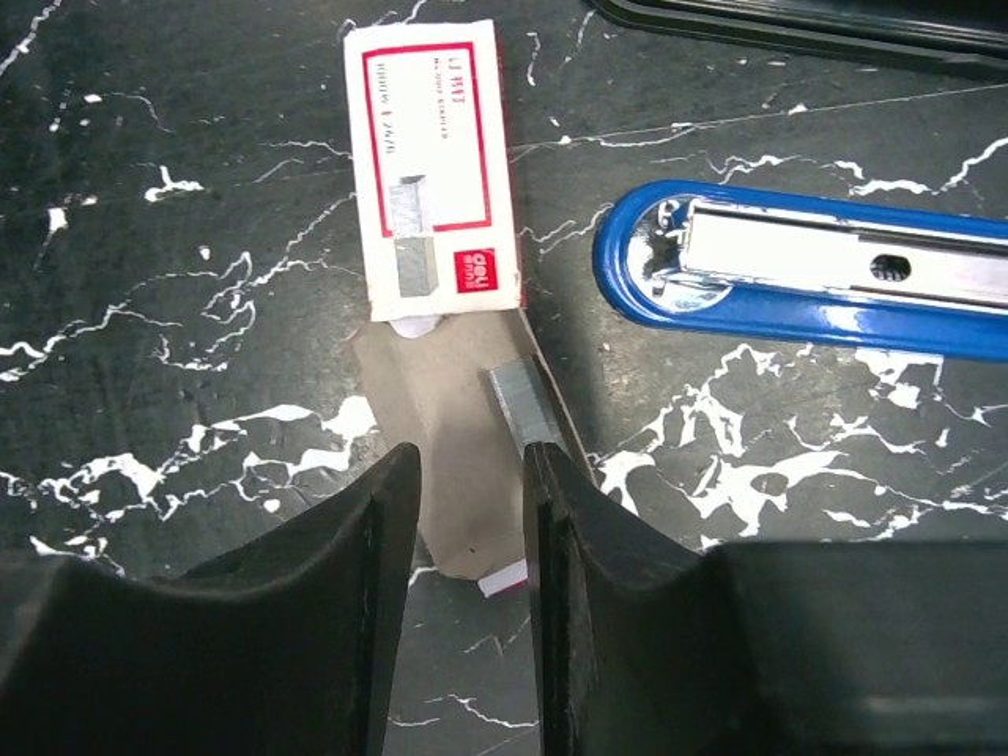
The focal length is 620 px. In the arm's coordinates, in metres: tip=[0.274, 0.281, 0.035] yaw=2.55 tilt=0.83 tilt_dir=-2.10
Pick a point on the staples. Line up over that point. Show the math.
Staples: at (429, 170)
Going straight down, the gripper lands at: (477, 442)
Offset right in the picture ≈ -0.010 m
Offset up in the picture ≈ 0.067 m
Picture right, in the arm's axes = (cos(yaw), sin(yaw)) = (cos(2.55), sin(2.55)) = (-0.830, 0.558)
Picture up, in the arm's axes = (-sin(yaw), cos(yaw)) = (-0.558, -0.830)
Move = offset right · picture right + offset up · picture up = -0.010 · (-0.830, 0.558) + 0.067 · (-0.558, -0.830) = (-0.029, -0.061) m
New position = tip + move = (0.274, 0.281) + (-0.029, -0.061) = (0.245, 0.220) m
Distance to move = √((-0.029)² + (-0.061)²) = 0.068 m
Lined up before the move (within 0.02 m)? 0.068 ≥ 0.02, so no
